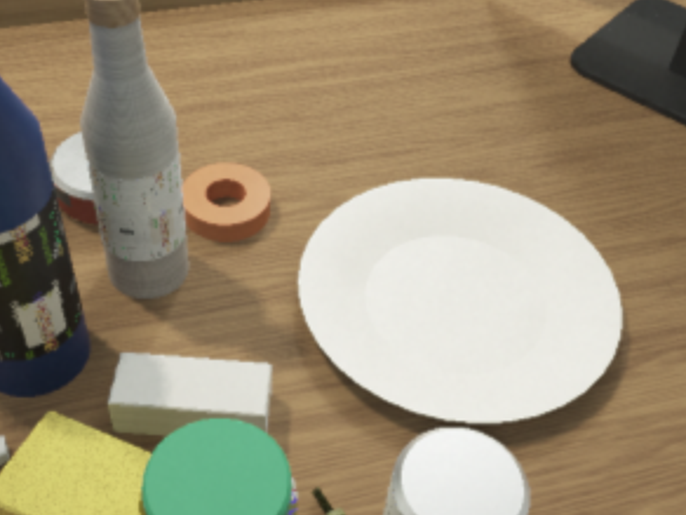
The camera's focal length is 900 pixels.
What's the distance to the block at [186, 393] from the camera position in centimeters?
55.4 centimeters
Who's farther from the camera here, the sponge at [76, 499] or pixel [475, 370]?
pixel [475, 370]
Give the range difference of pixel [656, 24] relative to pixel [313, 118]. (Unit: centimeters)
12.1 centimeters
